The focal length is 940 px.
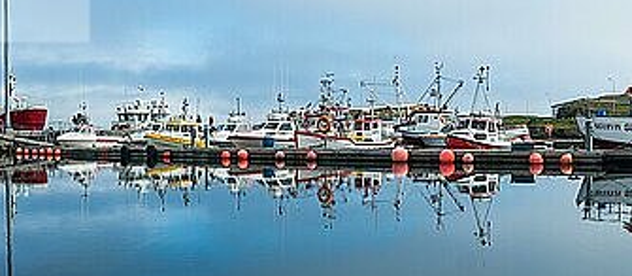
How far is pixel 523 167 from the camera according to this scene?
153ft

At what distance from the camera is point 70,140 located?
63.9 meters

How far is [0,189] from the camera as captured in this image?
36.6 m

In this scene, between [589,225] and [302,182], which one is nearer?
[589,225]

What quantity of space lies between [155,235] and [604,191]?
59.8 ft

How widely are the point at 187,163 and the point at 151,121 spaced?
962 inches

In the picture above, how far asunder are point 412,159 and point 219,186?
1478 cm

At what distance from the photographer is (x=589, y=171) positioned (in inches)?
1757

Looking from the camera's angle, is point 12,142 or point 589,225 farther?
point 12,142

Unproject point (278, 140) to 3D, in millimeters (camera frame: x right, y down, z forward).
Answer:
(-2380, 183, 59782)

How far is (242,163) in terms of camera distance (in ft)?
169

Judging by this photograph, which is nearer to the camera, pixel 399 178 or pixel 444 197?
pixel 444 197

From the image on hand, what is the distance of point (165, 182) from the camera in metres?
40.1

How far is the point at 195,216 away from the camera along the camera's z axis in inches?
1061

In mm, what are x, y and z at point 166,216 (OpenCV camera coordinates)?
(-4228, 2230, 26942)

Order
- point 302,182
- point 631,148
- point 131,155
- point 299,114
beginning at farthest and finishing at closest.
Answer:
1. point 299,114
2. point 131,155
3. point 631,148
4. point 302,182

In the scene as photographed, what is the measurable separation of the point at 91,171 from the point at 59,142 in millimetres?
16674

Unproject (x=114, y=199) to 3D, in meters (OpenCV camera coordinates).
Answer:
(-6.86, 2.09, 32.39)

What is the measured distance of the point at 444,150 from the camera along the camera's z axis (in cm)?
5036

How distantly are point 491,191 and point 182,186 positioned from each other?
12.3 m

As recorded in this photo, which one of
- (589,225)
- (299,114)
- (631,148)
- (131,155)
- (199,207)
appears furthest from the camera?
(299,114)

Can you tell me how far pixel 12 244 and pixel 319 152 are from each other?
31.3m

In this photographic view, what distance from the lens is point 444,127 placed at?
196 ft
